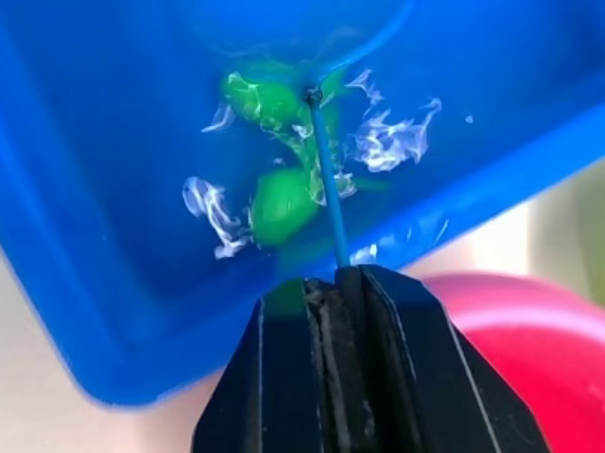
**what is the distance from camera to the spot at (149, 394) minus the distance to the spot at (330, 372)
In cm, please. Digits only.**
7.0

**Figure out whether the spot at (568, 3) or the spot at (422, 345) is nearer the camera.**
spot at (422, 345)

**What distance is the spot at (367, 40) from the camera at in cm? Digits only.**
18.2

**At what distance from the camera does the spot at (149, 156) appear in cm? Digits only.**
17.1

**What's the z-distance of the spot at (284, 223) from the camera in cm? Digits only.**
16.6

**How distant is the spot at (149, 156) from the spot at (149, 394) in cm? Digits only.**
6.9

